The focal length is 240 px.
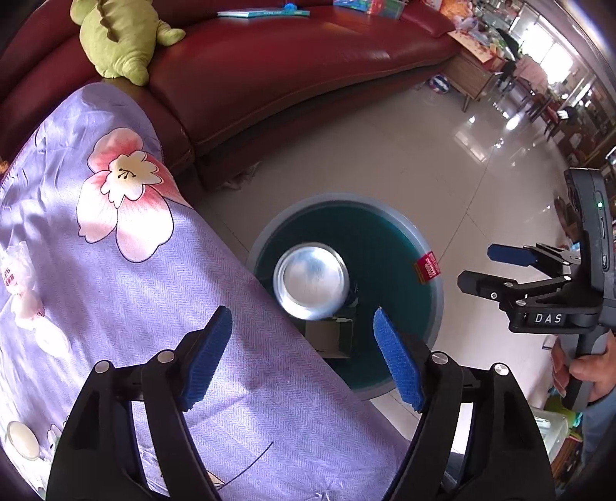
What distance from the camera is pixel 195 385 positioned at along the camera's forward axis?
64mm

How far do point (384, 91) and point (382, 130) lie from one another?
0.207m

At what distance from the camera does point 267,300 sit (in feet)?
0.588

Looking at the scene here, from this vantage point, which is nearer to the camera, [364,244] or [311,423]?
[311,423]

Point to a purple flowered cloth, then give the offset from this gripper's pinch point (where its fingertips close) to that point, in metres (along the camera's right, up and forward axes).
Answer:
(134, 308), offset (-0.128, -0.009, 0.016)

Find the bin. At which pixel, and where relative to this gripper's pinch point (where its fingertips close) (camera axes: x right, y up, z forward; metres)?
(433, 262), offset (0.164, 0.020, 0.129)

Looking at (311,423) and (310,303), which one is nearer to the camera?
(311,423)

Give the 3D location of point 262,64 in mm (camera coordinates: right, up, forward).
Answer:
(-86, 417, 405)

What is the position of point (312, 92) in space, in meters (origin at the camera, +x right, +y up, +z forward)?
(0.029, 0.401, 0.506)

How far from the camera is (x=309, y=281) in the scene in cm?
20.3

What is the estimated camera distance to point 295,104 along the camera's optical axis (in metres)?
0.518

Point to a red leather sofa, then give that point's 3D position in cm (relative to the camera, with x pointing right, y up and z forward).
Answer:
[289, 65], at (-2.7, 43.0, 42.7)

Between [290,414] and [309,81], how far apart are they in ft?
2.028

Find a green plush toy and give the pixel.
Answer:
(115, 34)

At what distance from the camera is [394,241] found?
0.298 m

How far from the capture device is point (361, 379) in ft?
0.790

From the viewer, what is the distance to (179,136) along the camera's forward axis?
346 mm

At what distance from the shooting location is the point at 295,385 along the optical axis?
14.4 centimetres

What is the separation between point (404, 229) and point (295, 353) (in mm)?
205

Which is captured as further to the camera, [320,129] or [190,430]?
[320,129]
